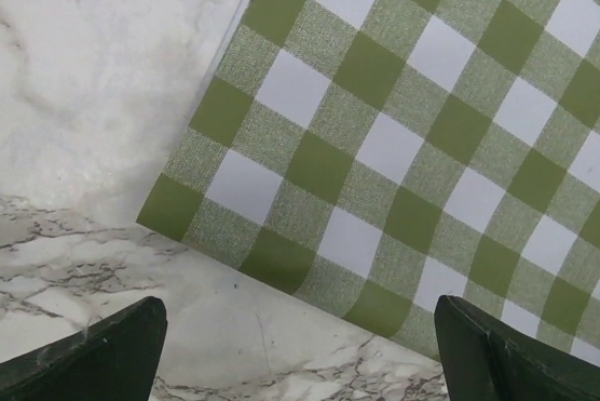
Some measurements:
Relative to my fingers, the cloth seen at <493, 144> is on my right.
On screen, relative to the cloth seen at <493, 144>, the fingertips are lower.
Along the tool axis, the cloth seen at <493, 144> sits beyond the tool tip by 10 centimetres.
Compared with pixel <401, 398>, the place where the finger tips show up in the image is higher.
